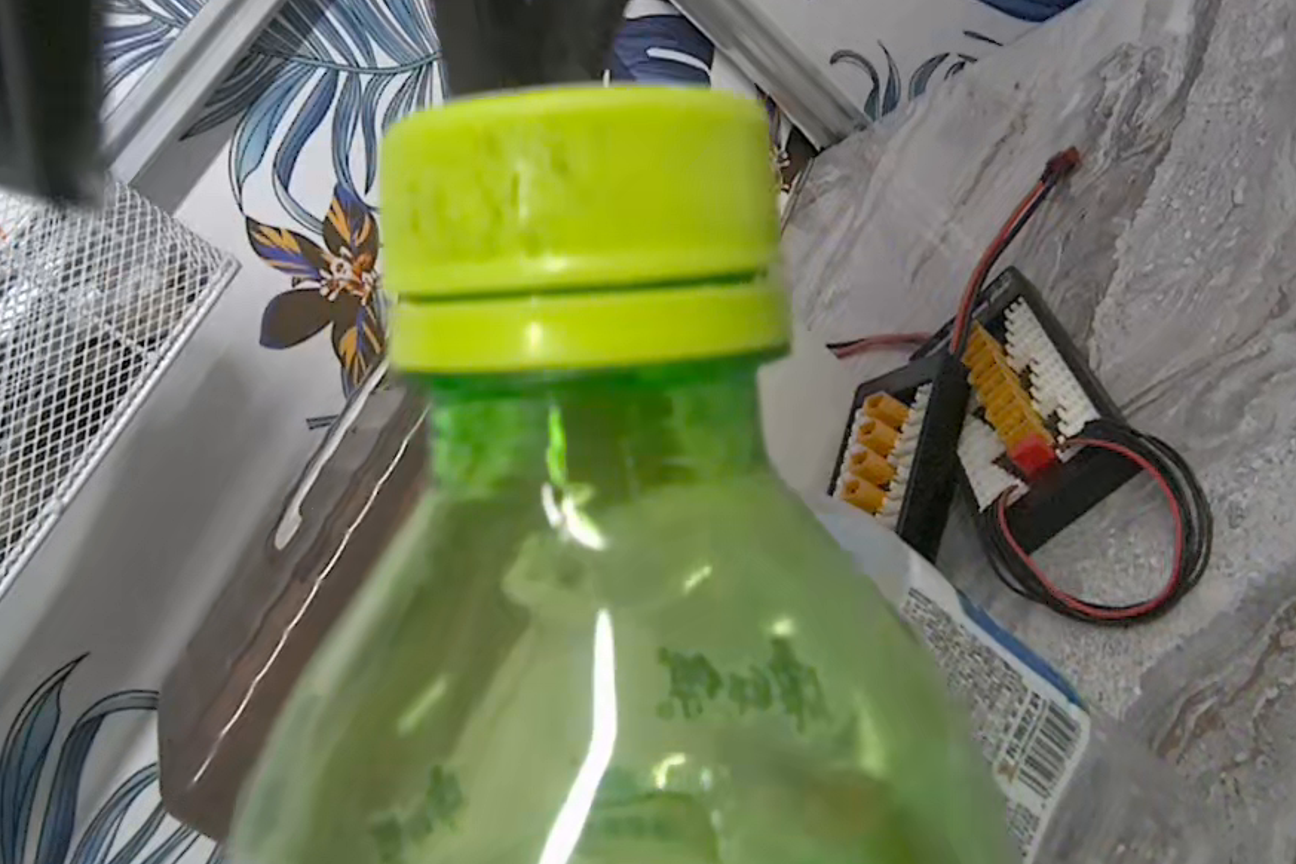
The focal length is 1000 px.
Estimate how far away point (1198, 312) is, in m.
0.397
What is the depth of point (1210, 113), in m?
0.459
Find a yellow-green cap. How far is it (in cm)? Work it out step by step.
Location: (578, 217)
Edges: (381, 244), (776, 211)
Apparent size = √((776 − 381)² + (244 − 211)²) = 396 px
Actual size ≈ 2.9 cm
Depth = focal length × actual size ÷ apparent size = 1000 × 2.9 ÷ 396 = 7.3 cm
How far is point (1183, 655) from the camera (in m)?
0.321
